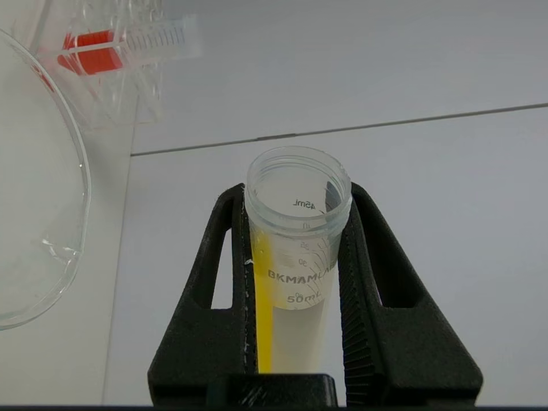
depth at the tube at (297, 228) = 10.3cm.
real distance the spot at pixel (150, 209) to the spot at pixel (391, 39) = 35.1cm.
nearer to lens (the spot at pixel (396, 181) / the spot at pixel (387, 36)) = The spot at pixel (396, 181).
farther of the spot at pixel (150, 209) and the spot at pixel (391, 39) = The spot at pixel (391, 39).
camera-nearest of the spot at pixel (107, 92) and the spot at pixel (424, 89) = The spot at pixel (107, 92).
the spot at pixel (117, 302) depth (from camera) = 35.1cm.
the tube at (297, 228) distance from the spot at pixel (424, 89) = 38.3cm.
